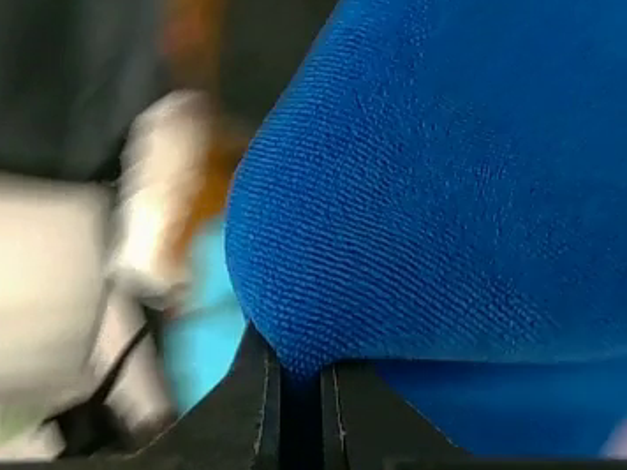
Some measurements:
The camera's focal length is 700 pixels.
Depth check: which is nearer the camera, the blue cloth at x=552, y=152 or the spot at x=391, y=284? spot at x=391, y=284
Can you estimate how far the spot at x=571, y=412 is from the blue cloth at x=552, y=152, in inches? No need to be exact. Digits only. 2
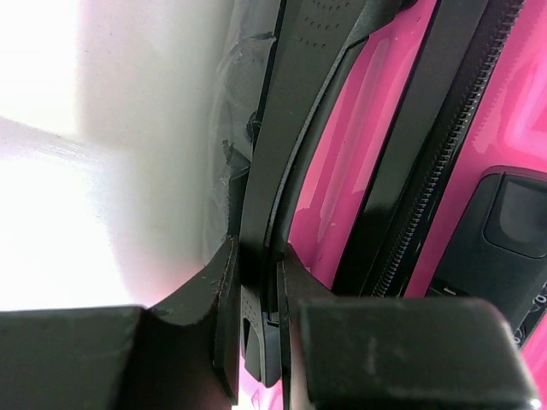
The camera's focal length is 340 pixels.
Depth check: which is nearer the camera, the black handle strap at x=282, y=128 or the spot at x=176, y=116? black handle strap at x=282, y=128
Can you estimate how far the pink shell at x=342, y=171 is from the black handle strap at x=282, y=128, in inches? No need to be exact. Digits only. 1
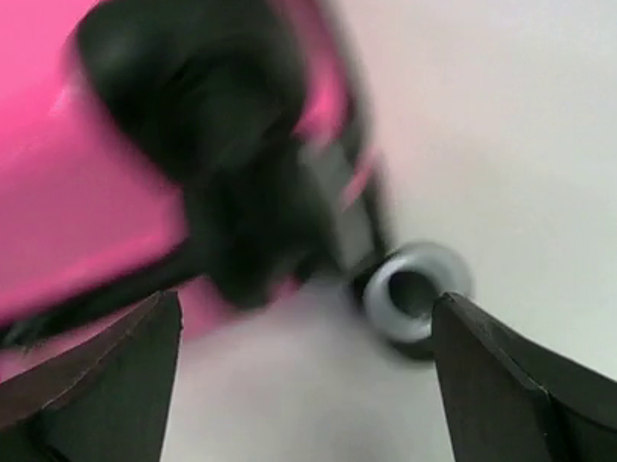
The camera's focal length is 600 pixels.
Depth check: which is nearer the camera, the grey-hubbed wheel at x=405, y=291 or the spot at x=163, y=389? spot at x=163, y=389
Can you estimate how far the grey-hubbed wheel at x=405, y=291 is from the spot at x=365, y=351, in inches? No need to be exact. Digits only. 2
